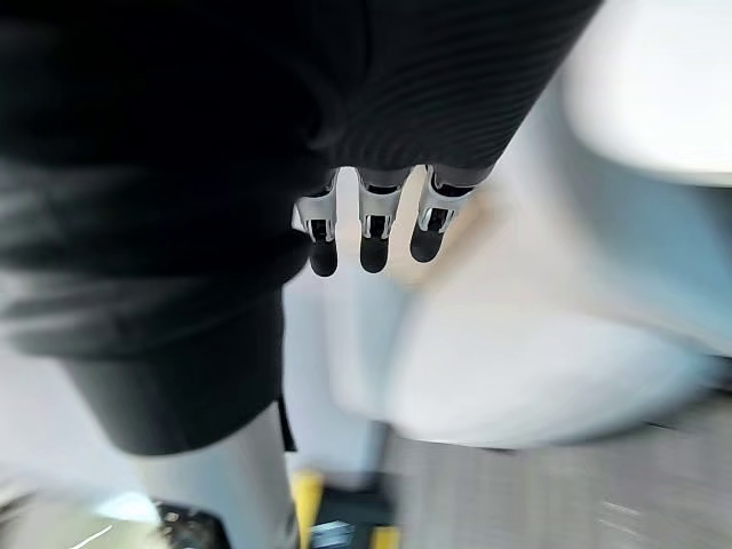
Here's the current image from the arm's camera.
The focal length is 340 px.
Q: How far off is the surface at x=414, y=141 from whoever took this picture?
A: 7.3cm
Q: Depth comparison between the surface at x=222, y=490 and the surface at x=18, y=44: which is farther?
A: The surface at x=222, y=490
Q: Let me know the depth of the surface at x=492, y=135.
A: 7.5cm
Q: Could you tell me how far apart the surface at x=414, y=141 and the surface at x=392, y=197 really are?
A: 6.6cm
